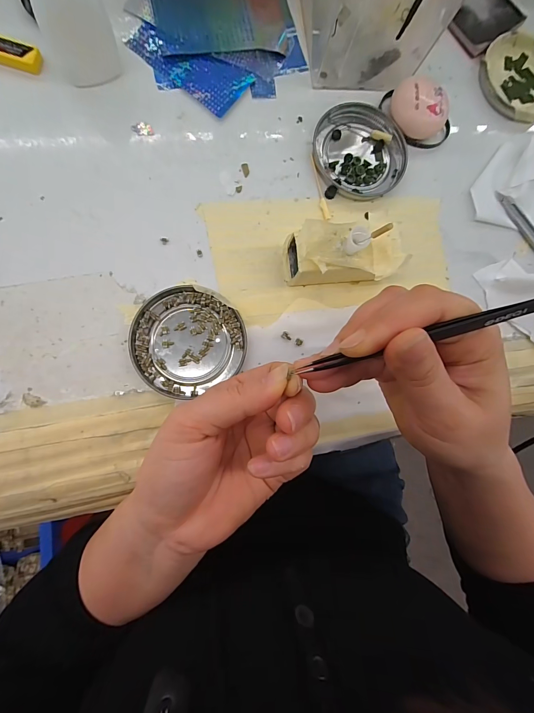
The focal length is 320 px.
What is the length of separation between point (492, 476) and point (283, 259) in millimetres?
198

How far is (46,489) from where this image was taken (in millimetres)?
209

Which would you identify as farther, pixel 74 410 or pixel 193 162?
pixel 193 162

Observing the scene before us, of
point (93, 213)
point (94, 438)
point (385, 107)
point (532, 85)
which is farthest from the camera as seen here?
point (532, 85)

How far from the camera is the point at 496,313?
0.451 feet

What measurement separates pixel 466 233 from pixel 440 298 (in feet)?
0.62

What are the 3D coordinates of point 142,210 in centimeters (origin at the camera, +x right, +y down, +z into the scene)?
(-9.3, -10.9, 24.0)

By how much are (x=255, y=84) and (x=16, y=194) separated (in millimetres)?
202

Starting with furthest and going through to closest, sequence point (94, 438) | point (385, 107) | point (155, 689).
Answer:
point (385, 107), point (94, 438), point (155, 689)

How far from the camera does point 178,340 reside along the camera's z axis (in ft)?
0.77

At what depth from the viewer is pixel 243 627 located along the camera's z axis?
0.601ft

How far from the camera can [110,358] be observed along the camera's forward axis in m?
0.23

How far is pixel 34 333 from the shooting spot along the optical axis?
0.728 feet

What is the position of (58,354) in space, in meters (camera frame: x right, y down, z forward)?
(-0.145, -0.001, 0.223)

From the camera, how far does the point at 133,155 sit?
0.796 feet

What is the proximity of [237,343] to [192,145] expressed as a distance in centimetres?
15.8

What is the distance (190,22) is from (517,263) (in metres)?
0.34

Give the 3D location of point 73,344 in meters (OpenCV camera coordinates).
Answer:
(-0.135, -0.009, 0.224)

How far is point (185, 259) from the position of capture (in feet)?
0.79

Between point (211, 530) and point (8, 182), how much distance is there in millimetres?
272

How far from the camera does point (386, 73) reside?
27.6cm

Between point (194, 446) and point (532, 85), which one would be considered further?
point (532, 85)

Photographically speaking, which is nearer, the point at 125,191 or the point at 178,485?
the point at 178,485
